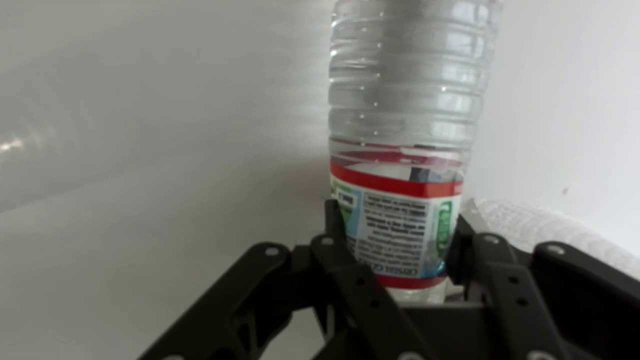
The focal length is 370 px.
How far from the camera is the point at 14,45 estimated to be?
0.185 metres

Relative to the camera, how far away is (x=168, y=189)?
0.667 ft

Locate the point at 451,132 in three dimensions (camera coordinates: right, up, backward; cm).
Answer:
(4.5, 1.7, -12.7)

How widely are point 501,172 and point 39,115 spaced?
0.818ft

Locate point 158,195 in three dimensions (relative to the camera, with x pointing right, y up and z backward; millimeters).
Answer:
(-91, -7, -205)

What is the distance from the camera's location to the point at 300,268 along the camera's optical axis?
118 millimetres

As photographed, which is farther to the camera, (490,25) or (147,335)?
(147,335)

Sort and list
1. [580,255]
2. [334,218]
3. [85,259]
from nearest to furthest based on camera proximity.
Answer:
[580,255]
[334,218]
[85,259]

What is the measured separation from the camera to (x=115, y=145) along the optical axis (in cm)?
19.7

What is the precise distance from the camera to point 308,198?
0.665ft

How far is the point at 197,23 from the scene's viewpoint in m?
0.180

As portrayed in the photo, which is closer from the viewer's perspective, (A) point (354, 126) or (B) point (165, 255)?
(A) point (354, 126)

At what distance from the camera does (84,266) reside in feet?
0.717

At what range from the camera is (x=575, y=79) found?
0.186m

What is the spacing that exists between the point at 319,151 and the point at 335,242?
0.080m

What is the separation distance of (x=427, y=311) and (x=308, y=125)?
0.121 meters

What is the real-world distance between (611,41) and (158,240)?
0.853ft

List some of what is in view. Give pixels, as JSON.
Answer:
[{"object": "clear water bottle", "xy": [407, 90]}]
